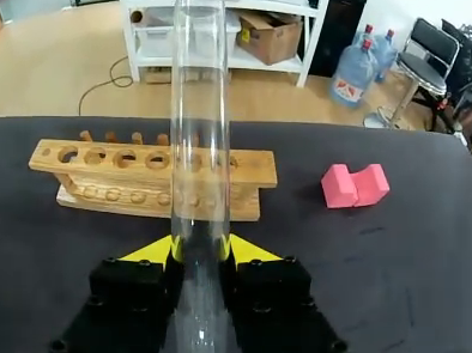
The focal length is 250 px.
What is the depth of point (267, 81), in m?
1.680
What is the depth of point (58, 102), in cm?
154.7
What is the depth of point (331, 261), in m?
0.243
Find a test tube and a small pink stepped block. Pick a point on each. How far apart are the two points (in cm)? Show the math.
Test tube: at (198, 75), depth ~ 10.2 cm
Small pink stepped block: at (361, 189), depth ~ 28.0 cm
Gap across the image ~ 21.8 cm
Depth gap = 28.0 - 10.2 = 17.8 cm
Distance = sqrt(gap across the image**2 + depth gap**2) = sqrt(21.8**2 + 17.8**2) = 28.1 cm
